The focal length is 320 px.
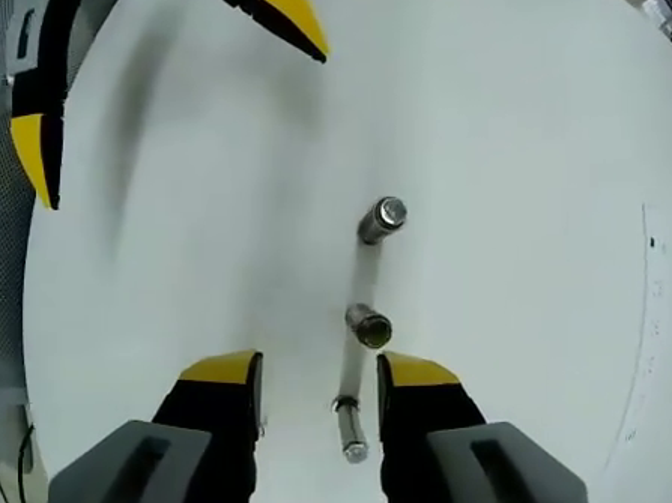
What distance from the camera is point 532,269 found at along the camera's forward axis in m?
0.20

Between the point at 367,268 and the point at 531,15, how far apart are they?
0.32 meters

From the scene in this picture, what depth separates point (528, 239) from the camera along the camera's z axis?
19.7 cm

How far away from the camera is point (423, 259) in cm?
19.0

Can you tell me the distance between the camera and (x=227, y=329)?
179mm

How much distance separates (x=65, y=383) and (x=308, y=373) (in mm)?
194

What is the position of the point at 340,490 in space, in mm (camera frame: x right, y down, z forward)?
(7, 166, 174)

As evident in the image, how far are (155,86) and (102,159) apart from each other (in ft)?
0.23

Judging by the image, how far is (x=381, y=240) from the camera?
18.8cm

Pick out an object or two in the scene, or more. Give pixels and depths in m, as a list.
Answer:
- bare pin (346, 430): 0.144 m
- table (496, 77): 0.207 m

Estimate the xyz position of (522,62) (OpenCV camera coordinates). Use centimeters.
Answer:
(17.2, -16.2, 21.1)

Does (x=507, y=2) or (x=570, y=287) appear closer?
(x=570, y=287)

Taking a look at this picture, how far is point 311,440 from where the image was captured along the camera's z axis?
17.6 centimetres

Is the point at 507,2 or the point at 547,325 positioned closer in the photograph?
the point at 547,325

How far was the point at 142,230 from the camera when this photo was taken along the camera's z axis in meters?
0.18

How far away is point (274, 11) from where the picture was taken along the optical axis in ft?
0.36

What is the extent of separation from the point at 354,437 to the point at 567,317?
0.18 metres
